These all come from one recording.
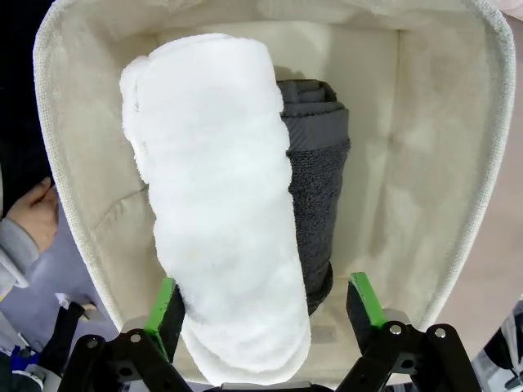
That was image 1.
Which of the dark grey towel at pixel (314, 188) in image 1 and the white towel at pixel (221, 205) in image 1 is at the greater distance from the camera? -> The dark grey towel.
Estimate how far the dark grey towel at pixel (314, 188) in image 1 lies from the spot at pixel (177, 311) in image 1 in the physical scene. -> 11.5 centimeters.
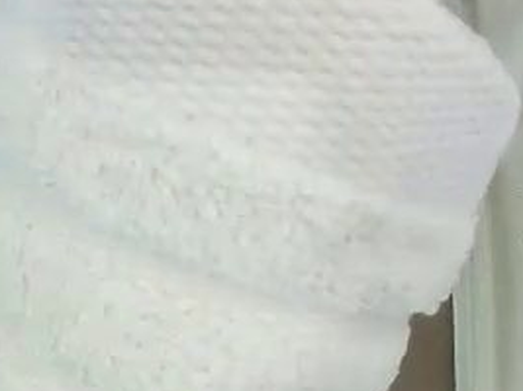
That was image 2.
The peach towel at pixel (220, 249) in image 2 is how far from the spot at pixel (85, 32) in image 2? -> 2.7 centimeters.
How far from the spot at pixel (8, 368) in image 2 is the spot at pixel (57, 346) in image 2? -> 0.9 centimeters.
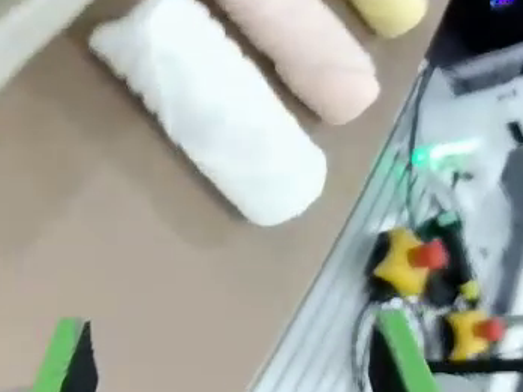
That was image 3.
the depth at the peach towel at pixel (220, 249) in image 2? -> 7.3 centimeters.
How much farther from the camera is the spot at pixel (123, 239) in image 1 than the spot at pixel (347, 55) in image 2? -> 12.0 centimeters.
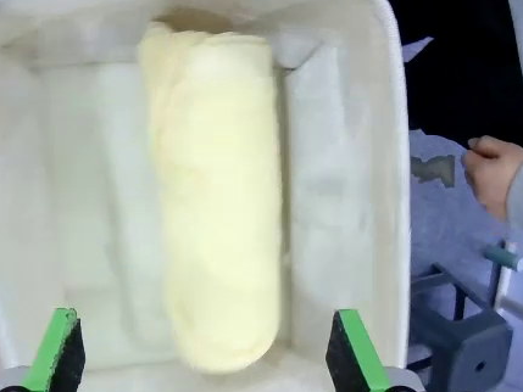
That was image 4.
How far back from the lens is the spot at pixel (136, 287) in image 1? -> 20.8 centimeters.
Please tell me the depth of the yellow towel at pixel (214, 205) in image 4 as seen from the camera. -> 23.8 centimeters.
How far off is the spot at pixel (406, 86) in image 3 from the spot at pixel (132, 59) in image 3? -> 42.3 centimeters.
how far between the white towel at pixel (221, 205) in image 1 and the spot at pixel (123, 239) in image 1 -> 11.2 centimeters.
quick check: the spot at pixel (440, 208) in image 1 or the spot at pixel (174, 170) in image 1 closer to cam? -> The spot at pixel (174, 170) in image 1.
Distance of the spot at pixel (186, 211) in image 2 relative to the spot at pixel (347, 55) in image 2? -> 2.3 centimeters.
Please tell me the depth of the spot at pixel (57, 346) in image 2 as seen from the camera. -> 7.8 centimeters.
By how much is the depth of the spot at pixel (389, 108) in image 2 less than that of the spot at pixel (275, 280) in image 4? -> 19.7 centimeters.
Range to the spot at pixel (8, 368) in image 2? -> 8.1 centimeters.
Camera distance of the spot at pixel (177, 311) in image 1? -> 12.2 centimeters.
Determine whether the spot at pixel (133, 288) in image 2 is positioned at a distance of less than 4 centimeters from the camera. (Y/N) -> N.
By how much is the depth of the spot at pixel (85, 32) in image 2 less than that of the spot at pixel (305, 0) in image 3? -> 41.4 centimeters.
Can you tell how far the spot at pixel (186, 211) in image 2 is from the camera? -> 7.2 centimeters.
